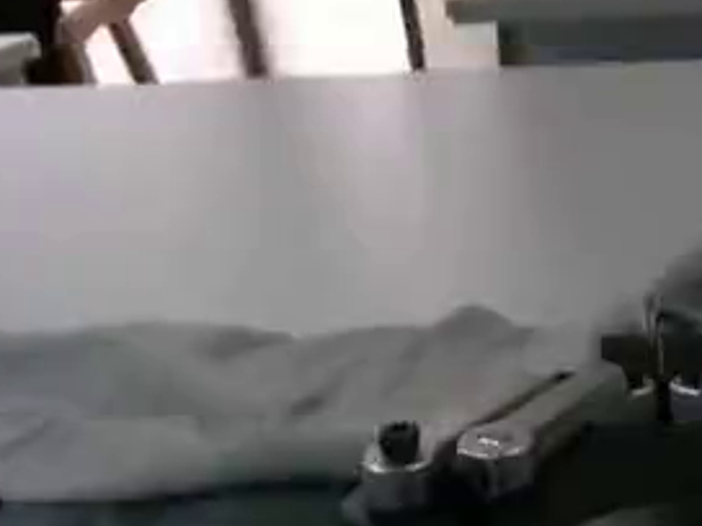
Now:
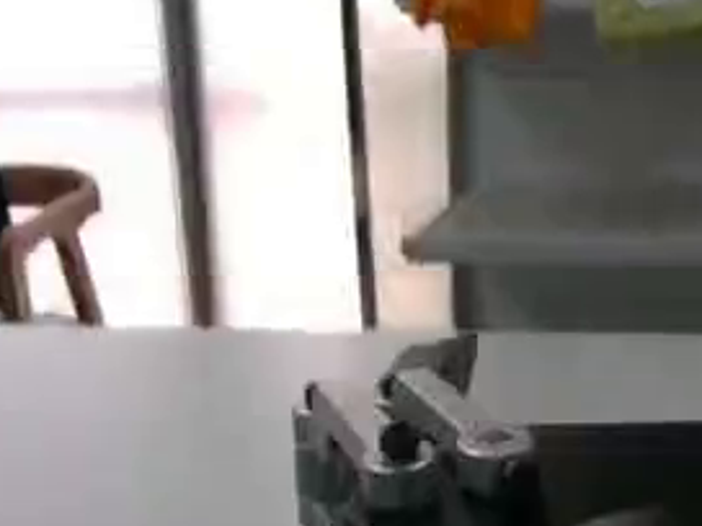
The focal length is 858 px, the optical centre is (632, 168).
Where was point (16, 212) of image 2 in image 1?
[67, 4]
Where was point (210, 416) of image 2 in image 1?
[276, 151]
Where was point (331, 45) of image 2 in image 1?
out of view
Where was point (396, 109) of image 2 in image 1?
out of view
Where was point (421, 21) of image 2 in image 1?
out of view
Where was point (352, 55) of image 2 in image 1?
out of view
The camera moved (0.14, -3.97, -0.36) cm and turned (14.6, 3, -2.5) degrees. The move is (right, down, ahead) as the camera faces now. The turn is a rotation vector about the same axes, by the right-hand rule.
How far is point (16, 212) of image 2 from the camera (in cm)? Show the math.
Same point in image 1: (67, 4)
Lens distortion: too large to triangulate
Depth by eye ≈ 184.0 cm
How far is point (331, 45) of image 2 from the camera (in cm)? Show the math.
Same point in image 1: out of view, so can't triangulate
Depth by eye ≈ 184.6 cm
